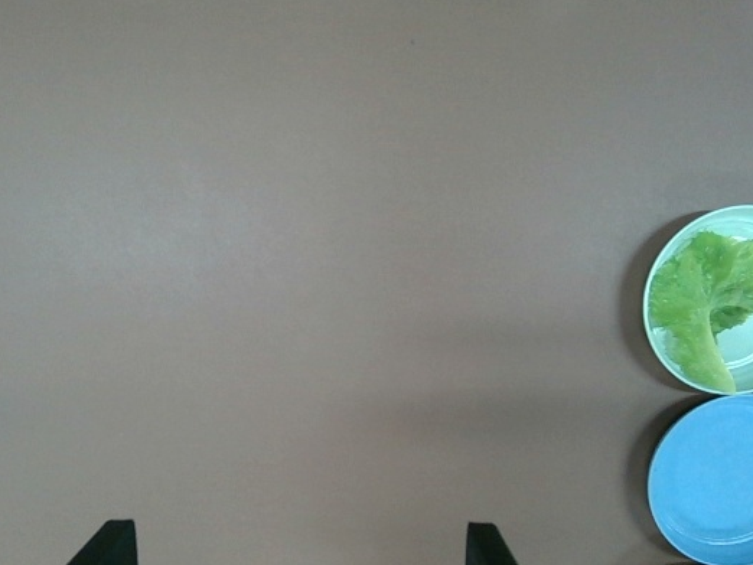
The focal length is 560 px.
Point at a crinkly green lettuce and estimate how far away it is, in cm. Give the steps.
Position in the image: (721, 280)
Endpoints: (676, 365), (746, 239)
Size in pixels = √((746 - 676)² + (365 - 239)²) = 144 px
True size ≈ 15.0 cm
Depth = focal length × true size / size in pixels = 560 × 15.0 / 144 = 58.3 cm
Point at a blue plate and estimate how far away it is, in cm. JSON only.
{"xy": [721, 473], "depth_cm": 62.3}
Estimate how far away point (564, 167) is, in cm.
59.3
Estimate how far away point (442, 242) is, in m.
0.60
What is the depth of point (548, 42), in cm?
57.8
